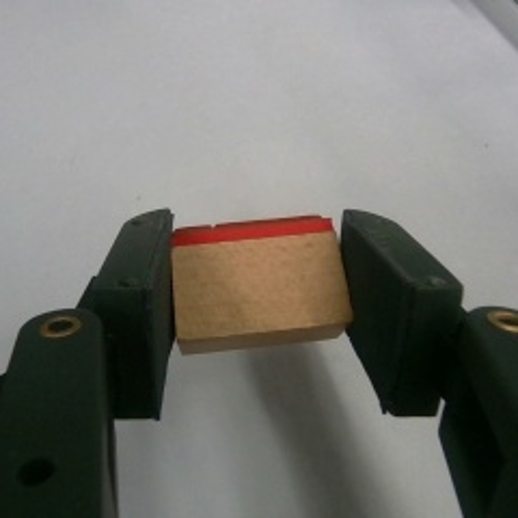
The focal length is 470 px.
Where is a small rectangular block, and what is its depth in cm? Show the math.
Position in the image: (257, 285)
Edge pixels: (253, 222), (265, 344)
Span in the image = √((265 - 253)² + (344 - 222)²) = 123 px
Physical span ≈ 2.6 cm
Distance = focal length × physical span / span in the image = 470 × 2.6 / 123 = 9.9 cm
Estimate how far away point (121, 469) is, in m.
0.120
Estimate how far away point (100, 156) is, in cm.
16.2
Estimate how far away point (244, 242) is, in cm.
9.9
